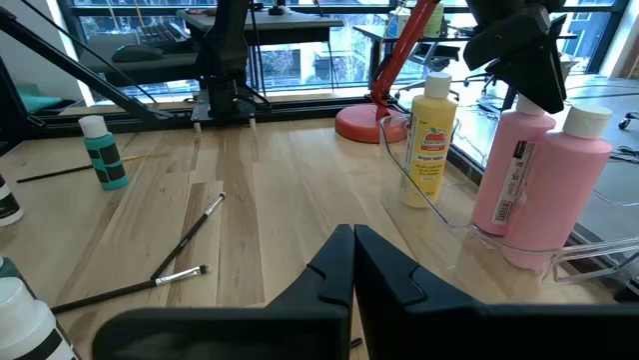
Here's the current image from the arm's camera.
* **proximity winner pixel (27,310) vs pixel (336,213):** Pixel (27,310)
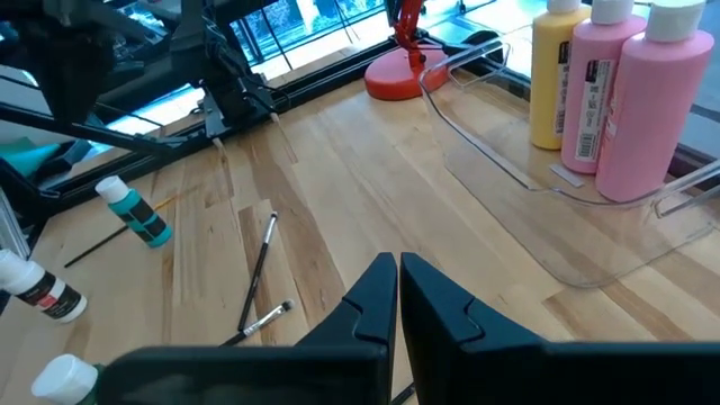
* **proximity winner pixel (452,197) vs pixel (560,20):** Pixel (560,20)
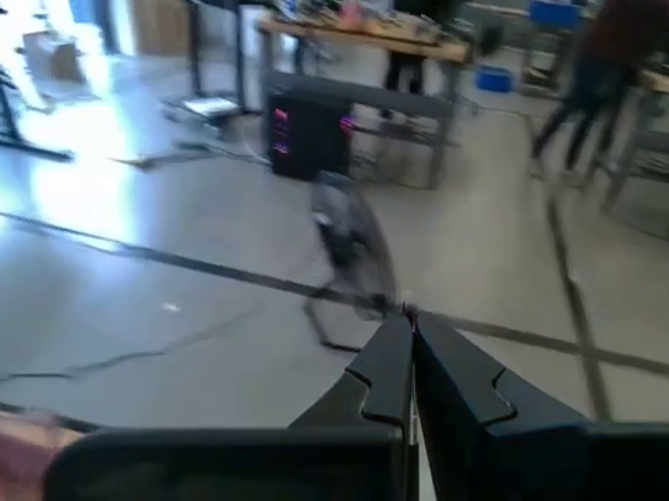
* **proximity winner pixel (45,125) vs pixel (460,472):** Pixel (460,472)
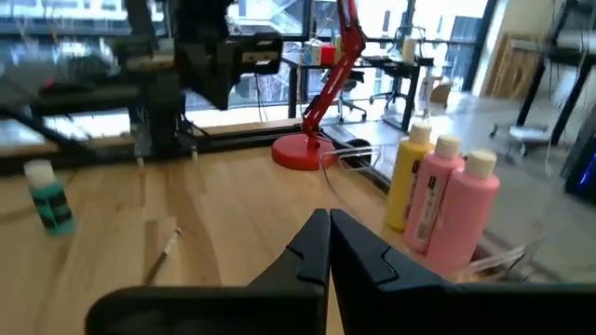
* **proximity winner pixel (483,254) vs pixel (352,94):** Pixel (483,254)
